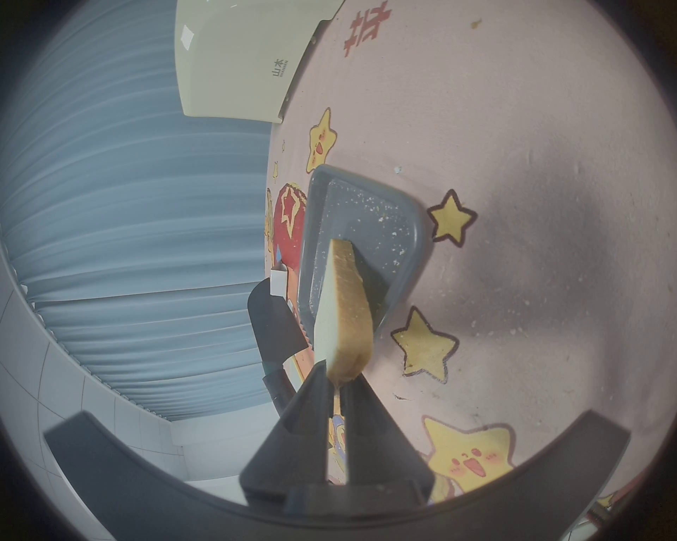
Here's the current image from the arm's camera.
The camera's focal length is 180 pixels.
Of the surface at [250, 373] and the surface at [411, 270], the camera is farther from the surface at [250, 373].
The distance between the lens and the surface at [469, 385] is 56 millimetres.
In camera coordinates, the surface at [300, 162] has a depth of 183 millimetres.
